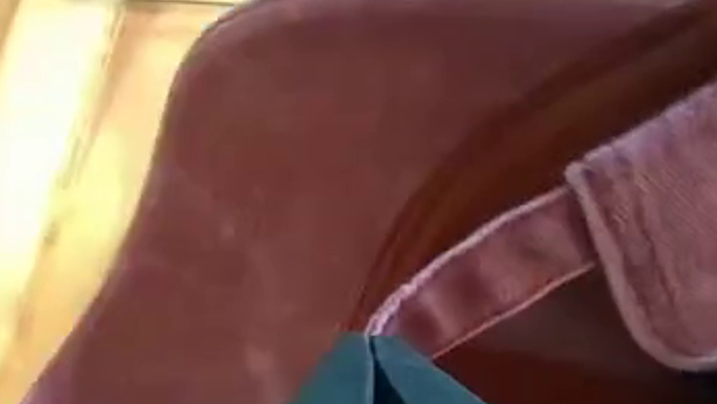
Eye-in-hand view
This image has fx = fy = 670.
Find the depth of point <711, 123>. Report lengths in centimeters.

~11.4 centimeters

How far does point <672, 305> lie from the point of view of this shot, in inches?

~4.5 inches

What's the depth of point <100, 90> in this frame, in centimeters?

~22.1 centimeters

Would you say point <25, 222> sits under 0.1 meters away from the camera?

no

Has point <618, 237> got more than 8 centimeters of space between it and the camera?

yes

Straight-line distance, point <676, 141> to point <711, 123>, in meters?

~0.006 meters

